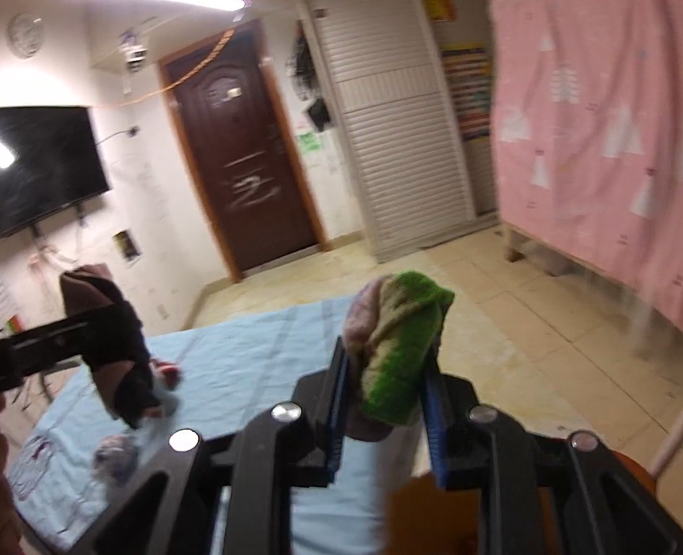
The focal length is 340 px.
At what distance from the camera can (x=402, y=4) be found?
1.611 m

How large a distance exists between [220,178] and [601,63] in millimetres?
2642

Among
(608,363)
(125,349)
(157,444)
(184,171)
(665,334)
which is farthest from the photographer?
(184,171)

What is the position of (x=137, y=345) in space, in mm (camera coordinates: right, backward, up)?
(-107, -150, -35)

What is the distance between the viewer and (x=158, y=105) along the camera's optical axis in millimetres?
2184

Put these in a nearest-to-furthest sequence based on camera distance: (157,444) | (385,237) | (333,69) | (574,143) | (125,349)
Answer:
1. (125,349)
2. (157,444)
3. (574,143)
4. (333,69)
5. (385,237)

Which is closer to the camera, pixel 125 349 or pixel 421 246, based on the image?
pixel 125 349

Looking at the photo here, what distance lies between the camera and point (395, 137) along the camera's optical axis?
1970mm

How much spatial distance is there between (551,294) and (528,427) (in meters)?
0.764

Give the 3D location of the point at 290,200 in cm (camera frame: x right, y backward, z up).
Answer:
(-43.1, -272.6, 63.1)

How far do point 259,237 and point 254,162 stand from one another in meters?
0.630

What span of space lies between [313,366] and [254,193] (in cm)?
256.3

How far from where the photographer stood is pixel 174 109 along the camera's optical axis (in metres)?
2.230

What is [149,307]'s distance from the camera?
1866mm

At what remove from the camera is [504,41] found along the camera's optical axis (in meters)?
1.215

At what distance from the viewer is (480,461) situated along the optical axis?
2.51 inches

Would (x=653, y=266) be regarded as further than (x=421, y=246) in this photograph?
No

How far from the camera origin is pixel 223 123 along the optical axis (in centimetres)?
242.6

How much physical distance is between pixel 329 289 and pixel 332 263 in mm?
402

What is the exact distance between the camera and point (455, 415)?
0.257ft

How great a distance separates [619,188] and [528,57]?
0.737 meters

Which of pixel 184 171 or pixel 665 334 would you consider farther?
pixel 184 171

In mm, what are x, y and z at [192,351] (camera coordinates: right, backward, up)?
(-210, -431, -102)
